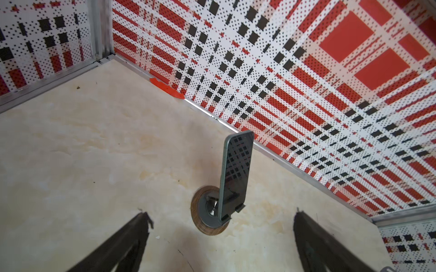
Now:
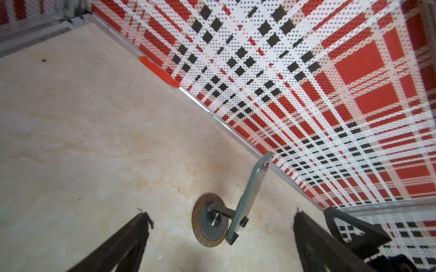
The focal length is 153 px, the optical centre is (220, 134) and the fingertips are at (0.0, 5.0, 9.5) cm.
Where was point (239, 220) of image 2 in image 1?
[225, 201]
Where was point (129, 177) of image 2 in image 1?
[135, 168]
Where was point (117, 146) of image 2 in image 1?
[126, 144]
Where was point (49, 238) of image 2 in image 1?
[70, 208]
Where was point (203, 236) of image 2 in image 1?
[202, 223]
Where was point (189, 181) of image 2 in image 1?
[190, 174]
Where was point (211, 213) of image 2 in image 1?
[210, 202]
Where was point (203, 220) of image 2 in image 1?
[201, 208]
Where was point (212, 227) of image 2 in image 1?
[211, 215]
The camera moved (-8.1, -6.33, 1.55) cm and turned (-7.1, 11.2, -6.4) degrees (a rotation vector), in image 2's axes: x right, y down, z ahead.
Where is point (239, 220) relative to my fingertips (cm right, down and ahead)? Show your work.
In image 1: (225, 201)
Lens distortion: small
With the camera's turn undone = (225, 201) rotated by (7.1, -11.2, 6.4) degrees = (189, 179)
Disparity in x = 189 - 239 = -50 px
Pixels from centre = 189 - 220 = -31 px
Depth = (focal length · move right - pixels from centre · move ahead) / disparity = (153 · (-8.1) - (-31) · 1.55) / (-50) = (-1239.3 - (-48.05)) / (-50) = -1191.25 / (-50) = 23.8 cm
Right of the camera ≈ 3.0 cm
Down from the camera ≈ 12.6 cm
Offset = (right, down, depth) - fingertips = (3.0, 12.6, 23.8) - (0.0, 5.0, 9.5) = (3.0, 7.6, 14.3) cm
Is that point where the fingertips would close? no
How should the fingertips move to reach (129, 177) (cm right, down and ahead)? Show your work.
In image 1: (135, 168)
Lens distortion: small
With the camera's turn undone = (135, 168) rotated by (7.1, -11.2, 6.4) degrees = (90, 139)
Disparity in x = 90 - 129 = -39 px
Pixels from centre = 90 - 220 = -130 px
Depth = (focal length · move right - pixels from centre · move ahead) / disparity = (153 · (-8.1) - (-130) · 1.55) / (-39) = (-1239.3 - (-201.5)) / (-39) = -1037.8 / (-39) = 26.6 cm
Right of the camera ≈ -15.7 cm
Down from the camera ≈ 7.1 cm
Offset = (right, down, depth) - fingertips = (-15.7, 7.1, 26.6) - (0.0, 5.0, 9.5) = (-15.7, 2.1, 17.1) cm
Is that point where the fingertips would close? no
